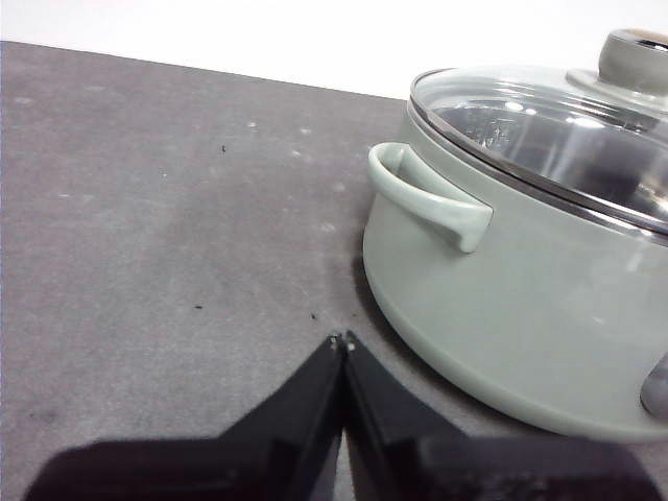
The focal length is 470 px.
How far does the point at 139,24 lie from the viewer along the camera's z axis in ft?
2.184

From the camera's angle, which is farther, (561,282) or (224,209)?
(224,209)

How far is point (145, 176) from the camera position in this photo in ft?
1.359

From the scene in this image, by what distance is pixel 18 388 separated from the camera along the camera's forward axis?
0.229m

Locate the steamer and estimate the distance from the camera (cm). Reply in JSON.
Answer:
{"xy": [522, 303], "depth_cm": 21.9}

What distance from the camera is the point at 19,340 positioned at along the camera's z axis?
9.89 inches

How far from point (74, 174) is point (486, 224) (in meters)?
0.343

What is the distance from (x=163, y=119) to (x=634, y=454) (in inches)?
20.13

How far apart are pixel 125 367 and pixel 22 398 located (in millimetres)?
46

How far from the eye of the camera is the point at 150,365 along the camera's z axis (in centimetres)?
25.3

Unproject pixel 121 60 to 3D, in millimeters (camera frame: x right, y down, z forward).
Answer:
(-306, -266, 663)

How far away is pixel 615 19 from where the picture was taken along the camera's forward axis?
29.99 inches

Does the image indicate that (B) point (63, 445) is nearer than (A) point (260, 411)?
No

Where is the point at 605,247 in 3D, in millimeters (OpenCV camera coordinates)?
(107, -1, 193)

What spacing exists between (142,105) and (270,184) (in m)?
0.211

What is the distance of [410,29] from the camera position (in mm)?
728

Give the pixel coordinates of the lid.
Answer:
(543, 129)

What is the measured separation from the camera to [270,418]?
0.277 ft

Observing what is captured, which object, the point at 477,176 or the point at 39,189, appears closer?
the point at 477,176
